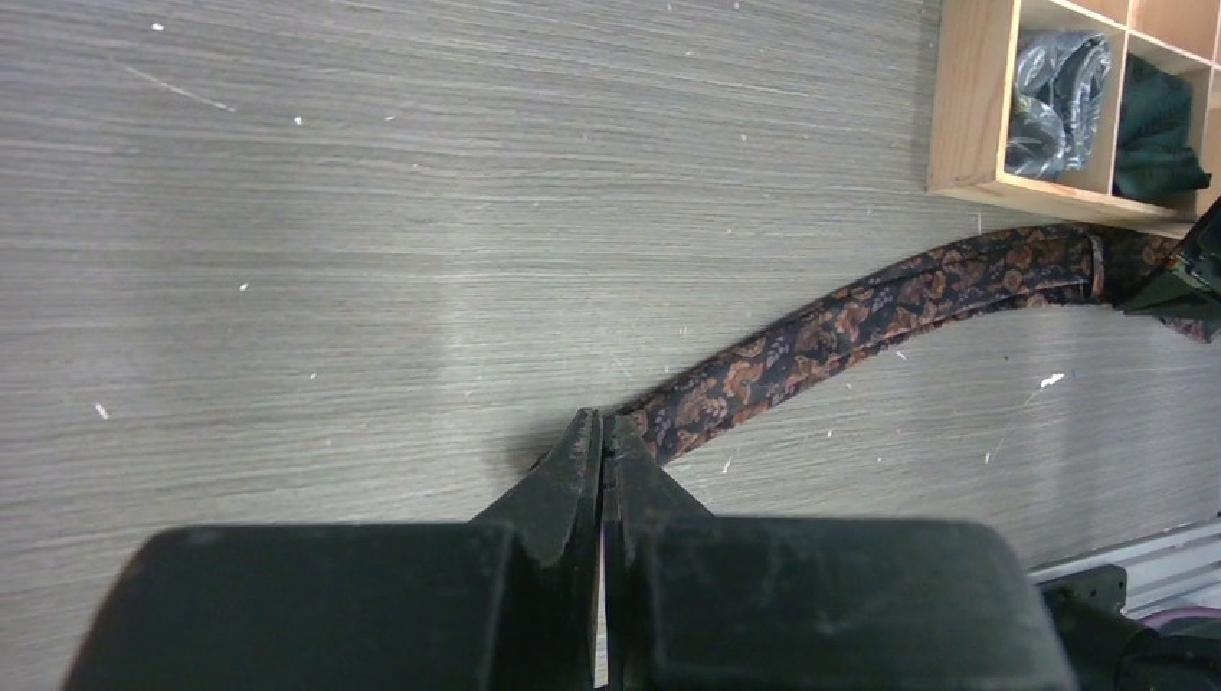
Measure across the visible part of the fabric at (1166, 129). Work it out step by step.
Actual size: about 8.1 cm
Opposite edges: (1160, 196), (1171, 76)
Size in pixels = sqrt((1171 - 1160)^2 + (196 - 76)^2) = 121 px
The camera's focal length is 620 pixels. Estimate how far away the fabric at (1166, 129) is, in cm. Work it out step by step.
Distance = focal length * actual size / size in pixels = 620 * 8.1 / 121 = 41.5 cm
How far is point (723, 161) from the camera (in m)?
0.343
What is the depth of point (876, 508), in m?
0.415
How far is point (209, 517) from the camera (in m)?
0.256
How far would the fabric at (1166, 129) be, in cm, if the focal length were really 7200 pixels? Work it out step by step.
Distance = focal length * actual size / size in pixels = 7200 * 8.1 / 121 = 482.0 cm
